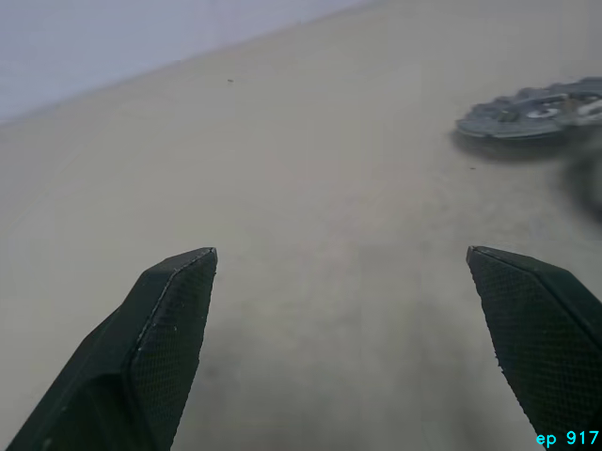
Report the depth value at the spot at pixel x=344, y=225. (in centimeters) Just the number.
17.6

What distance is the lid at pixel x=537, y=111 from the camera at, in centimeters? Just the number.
19.1

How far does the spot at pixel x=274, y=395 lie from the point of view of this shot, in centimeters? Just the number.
11.5

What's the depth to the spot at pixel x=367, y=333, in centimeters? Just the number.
12.9

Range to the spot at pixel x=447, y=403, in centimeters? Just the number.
10.1

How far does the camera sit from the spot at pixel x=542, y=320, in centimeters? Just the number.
7.0

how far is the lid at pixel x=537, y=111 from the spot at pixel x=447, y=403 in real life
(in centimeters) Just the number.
16.3

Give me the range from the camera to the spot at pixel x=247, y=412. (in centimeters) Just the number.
11.0

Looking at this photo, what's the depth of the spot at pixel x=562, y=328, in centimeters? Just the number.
6.5

